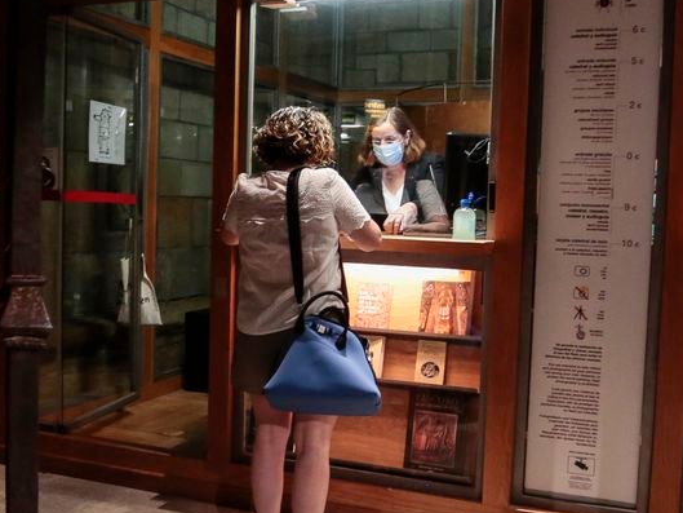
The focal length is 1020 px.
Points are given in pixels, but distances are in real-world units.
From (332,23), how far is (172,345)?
8.43 feet

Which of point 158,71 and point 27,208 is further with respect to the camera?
point 158,71

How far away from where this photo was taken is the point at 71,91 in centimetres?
576

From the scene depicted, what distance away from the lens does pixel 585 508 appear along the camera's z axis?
4.24 meters

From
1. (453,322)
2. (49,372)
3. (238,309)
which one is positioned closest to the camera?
(238,309)

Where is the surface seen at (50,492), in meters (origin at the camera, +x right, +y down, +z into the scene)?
(-1.44, 1.17, 4.95)

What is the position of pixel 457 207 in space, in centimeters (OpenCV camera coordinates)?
(53, -22, 475)

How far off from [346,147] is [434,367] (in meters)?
1.48

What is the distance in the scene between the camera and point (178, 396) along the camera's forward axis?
704 centimetres

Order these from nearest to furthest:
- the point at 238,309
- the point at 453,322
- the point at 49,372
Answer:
the point at 238,309 → the point at 453,322 → the point at 49,372

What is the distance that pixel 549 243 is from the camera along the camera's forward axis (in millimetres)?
4320

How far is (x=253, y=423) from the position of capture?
4.86 meters

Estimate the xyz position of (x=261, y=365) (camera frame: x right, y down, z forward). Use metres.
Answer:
(-0.31, 0.42, 3.90)

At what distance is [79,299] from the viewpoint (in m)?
5.90

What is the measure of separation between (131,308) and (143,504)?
63.7 inches

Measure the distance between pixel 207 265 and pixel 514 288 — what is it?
4.18 metres

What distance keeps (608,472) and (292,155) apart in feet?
6.05

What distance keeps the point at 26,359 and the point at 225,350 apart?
2742 mm

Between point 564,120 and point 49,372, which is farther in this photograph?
point 49,372

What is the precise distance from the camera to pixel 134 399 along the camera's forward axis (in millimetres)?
6496

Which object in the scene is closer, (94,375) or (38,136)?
(38,136)

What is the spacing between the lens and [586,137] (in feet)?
14.0

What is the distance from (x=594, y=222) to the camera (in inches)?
167
